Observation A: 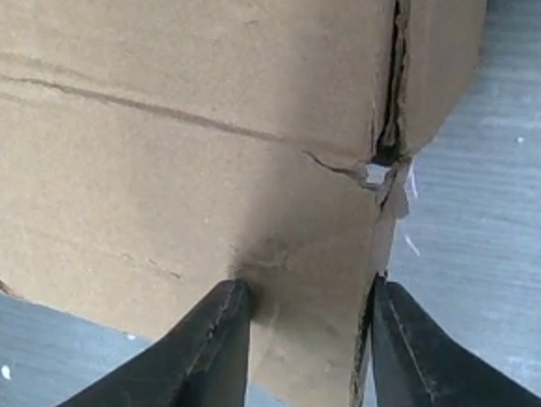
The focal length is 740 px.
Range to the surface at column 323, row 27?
0.118m
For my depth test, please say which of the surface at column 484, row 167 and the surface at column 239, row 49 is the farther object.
The surface at column 484, row 167
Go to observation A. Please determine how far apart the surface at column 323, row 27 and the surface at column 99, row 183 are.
0.063m
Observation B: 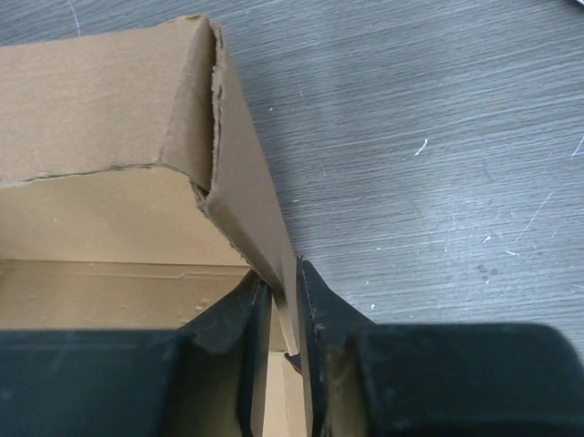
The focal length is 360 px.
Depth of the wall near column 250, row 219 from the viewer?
0.109m
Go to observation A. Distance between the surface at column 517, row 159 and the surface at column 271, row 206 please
0.094m
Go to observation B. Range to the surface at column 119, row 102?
0.100m
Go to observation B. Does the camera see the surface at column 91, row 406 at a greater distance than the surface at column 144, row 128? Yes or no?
No
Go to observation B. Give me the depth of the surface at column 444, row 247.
0.234m
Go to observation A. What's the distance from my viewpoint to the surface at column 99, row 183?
0.155m
